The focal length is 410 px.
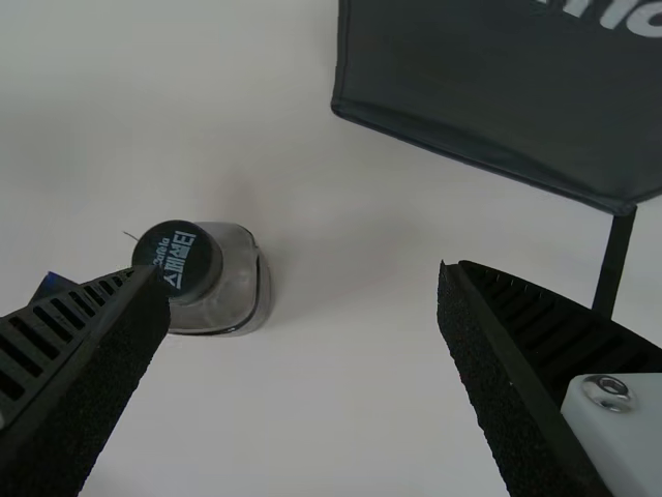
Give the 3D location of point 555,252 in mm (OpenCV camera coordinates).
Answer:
(203, 4, 366)

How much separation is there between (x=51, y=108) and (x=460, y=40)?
1.225ft

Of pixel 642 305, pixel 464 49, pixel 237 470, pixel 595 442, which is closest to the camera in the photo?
pixel 595 442

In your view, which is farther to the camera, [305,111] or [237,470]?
[305,111]

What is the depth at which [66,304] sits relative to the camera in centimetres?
9.0

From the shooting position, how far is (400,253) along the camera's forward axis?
36.1 cm

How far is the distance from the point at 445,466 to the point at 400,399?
0.06 meters

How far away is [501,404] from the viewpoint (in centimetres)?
7.6

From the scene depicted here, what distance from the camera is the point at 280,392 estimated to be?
32.9 cm

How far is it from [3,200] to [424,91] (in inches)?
14.91

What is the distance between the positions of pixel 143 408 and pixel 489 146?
362 millimetres

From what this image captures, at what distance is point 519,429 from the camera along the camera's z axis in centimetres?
6.9

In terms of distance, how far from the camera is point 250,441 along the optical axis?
12.58 inches

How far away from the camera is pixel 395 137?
0.38 meters

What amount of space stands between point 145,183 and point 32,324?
31.6 cm

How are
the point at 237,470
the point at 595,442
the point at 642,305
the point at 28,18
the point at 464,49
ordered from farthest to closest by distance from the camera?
the point at 28,18 > the point at 642,305 > the point at 237,470 > the point at 464,49 > the point at 595,442

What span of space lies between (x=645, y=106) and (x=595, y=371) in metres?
0.26

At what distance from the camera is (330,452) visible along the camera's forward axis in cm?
32.0

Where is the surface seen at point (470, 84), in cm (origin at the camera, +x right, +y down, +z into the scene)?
(9.8, -11.6, 28.7)

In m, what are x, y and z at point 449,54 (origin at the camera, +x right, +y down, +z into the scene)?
(0.078, -0.129, 0.268)

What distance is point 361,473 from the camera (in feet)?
1.04

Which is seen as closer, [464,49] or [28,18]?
[464,49]

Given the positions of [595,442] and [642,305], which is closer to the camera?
[595,442]
